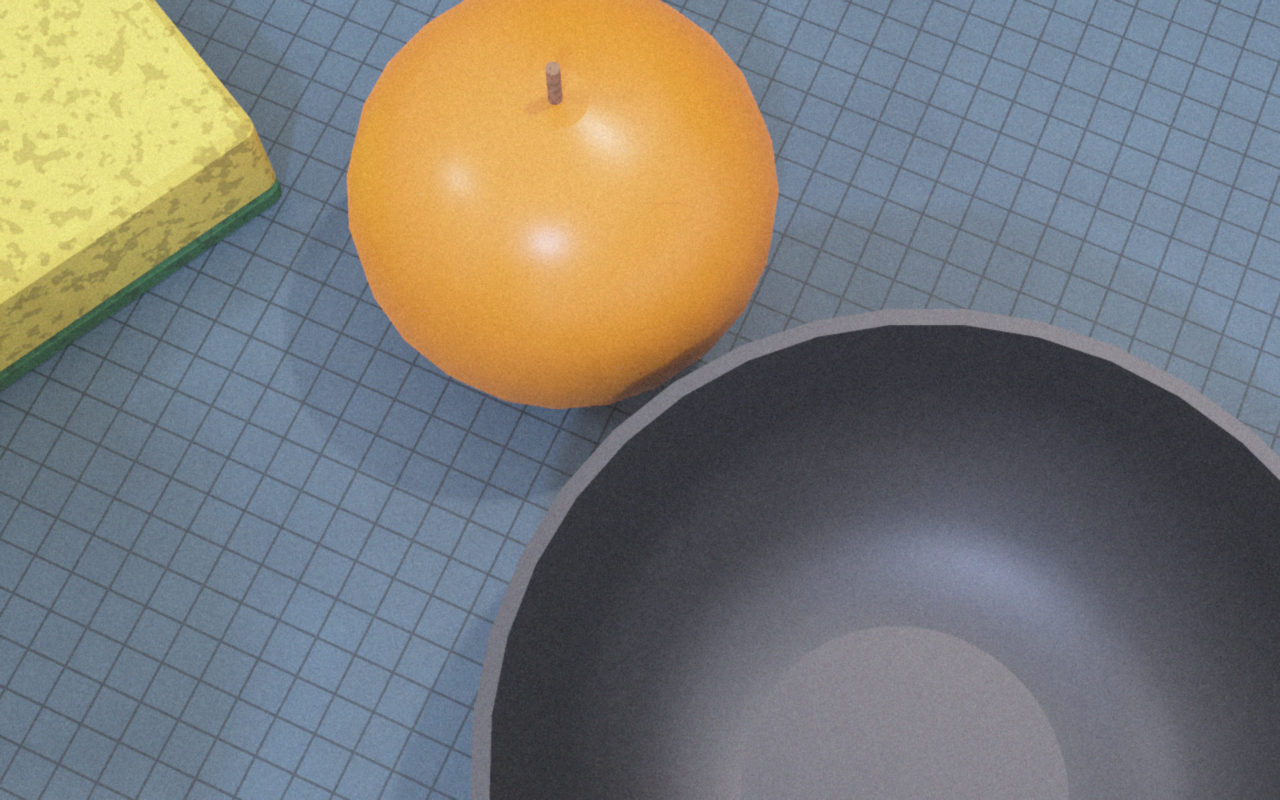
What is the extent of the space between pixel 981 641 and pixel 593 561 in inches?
3.23

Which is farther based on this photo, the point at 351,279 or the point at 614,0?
the point at 351,279

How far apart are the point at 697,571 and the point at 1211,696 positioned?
0.098 meters

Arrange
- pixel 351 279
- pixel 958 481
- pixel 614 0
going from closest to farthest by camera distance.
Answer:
pixel 614 0 < pixel 958 481 < pixel 351 279

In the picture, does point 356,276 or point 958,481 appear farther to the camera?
point 356,276

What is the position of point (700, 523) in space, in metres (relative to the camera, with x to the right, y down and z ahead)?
(0.011, 0.023, 0.316)

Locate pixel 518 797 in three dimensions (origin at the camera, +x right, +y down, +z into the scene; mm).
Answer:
(-20, 67, 282)

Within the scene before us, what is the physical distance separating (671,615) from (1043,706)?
74 millimetres

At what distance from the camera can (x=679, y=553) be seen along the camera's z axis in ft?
1.035

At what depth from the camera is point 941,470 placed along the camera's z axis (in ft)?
1.057

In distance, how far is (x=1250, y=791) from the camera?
302mm

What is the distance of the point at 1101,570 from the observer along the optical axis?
1.051 ft

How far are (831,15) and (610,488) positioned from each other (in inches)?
5.54

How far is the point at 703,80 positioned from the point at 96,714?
0.553 feet

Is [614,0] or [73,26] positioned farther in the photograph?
[73,26]

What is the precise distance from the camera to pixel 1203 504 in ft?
0.994

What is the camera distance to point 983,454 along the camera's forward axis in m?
0.319

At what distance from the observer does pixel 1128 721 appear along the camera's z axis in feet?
1.048

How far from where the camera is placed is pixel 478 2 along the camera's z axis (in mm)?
303

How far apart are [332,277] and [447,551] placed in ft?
0.214

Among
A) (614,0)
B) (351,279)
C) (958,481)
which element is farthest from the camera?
(351,279)

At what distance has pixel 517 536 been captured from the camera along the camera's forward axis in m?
0.338

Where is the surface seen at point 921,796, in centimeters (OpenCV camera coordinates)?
(5.3, 7.5, 31.8)
